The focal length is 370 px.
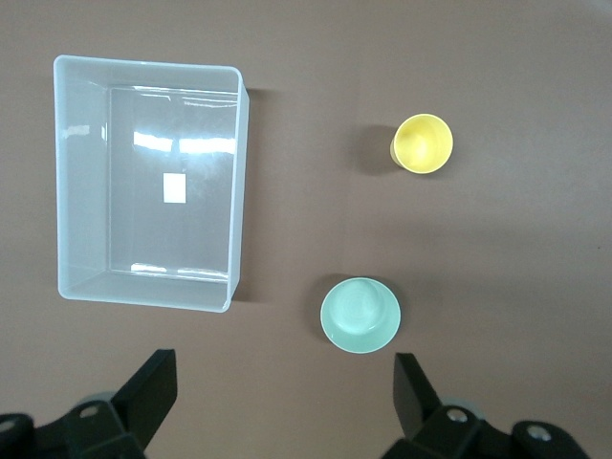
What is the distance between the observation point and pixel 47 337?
62.4 cm

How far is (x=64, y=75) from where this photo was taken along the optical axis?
47.8 cm

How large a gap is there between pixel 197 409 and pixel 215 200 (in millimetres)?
363

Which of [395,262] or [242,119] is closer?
[242,119]

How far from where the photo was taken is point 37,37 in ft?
1.83

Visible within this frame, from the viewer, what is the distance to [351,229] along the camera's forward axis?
0.59 metres

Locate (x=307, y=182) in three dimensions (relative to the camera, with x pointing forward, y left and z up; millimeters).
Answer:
(577, 2, 80)

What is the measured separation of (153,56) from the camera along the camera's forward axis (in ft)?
1.83

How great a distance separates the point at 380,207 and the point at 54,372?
618 mm

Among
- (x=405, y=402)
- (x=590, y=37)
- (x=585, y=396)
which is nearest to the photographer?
(x=405, y=402)

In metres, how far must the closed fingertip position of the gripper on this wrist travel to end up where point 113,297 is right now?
0.43

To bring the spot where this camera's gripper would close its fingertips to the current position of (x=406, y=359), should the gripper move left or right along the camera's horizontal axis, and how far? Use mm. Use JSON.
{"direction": "right", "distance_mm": 48}

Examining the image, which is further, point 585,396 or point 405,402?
point 585,396

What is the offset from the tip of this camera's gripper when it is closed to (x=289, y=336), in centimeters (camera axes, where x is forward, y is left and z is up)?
(44.9, 2.2, -10.7)

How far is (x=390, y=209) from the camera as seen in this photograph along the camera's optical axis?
1.902 ft

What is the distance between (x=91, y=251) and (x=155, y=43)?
1.090 feet

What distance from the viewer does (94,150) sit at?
558mm

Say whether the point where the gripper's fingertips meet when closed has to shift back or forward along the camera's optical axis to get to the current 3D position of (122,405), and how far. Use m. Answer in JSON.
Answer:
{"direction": "back", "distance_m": 0.050}

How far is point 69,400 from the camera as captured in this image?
0.64m

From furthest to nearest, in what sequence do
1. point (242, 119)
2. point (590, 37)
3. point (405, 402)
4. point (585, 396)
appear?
point (585, 396)
point (590, 37)
point (242, 119)
point (405, 402)

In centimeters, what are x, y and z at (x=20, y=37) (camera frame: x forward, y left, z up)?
(55.7, 43.6, 29.6)

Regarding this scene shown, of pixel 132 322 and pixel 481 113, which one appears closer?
pixel 481 113

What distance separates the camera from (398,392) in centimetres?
14.4

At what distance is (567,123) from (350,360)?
499 mm

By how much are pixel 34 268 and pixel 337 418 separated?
1.853 feet

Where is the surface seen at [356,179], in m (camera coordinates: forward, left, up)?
(0.575, -0.073, 0.084)

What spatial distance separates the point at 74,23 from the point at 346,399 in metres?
0.73
